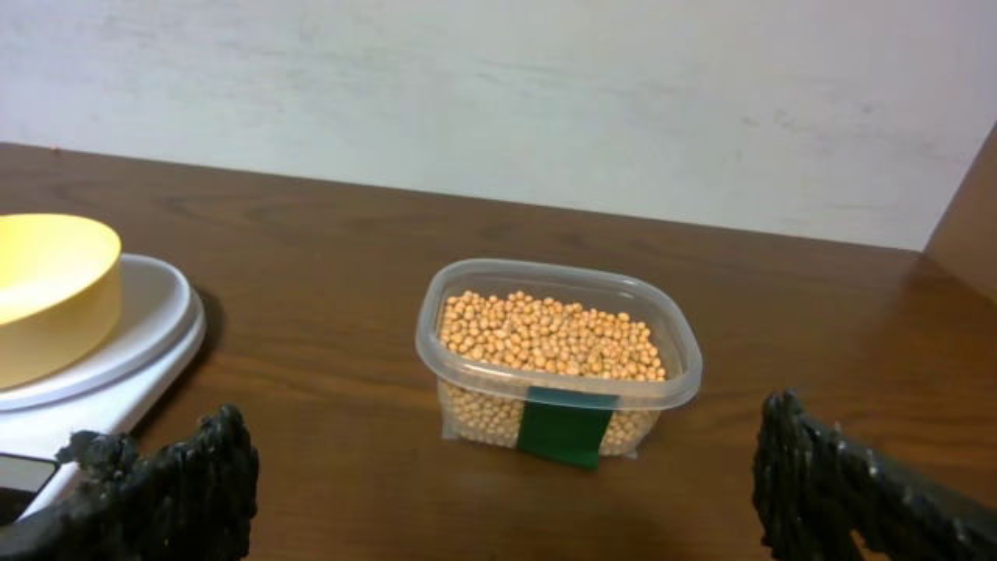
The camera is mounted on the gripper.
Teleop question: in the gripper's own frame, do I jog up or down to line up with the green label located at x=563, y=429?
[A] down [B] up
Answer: A
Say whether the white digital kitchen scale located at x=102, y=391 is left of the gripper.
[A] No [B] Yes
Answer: B
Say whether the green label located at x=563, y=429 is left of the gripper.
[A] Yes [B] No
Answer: B
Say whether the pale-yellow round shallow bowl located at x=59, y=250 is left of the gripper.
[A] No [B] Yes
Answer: B
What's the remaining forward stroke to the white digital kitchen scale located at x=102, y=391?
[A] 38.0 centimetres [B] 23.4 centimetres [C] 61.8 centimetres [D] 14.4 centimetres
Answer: D
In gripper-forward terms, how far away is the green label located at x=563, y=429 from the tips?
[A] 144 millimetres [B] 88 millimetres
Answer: A
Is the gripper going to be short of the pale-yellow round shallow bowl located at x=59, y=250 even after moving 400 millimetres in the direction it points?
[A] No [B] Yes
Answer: A
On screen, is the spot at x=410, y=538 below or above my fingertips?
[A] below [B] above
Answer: A
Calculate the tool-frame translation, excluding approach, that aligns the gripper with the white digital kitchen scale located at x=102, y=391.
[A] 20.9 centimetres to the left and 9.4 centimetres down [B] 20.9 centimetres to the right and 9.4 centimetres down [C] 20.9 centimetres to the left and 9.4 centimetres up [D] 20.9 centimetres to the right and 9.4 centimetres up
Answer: A
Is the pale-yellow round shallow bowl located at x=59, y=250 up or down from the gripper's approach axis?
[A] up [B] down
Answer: B
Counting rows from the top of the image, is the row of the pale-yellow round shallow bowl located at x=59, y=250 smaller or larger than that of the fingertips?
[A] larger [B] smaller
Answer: B
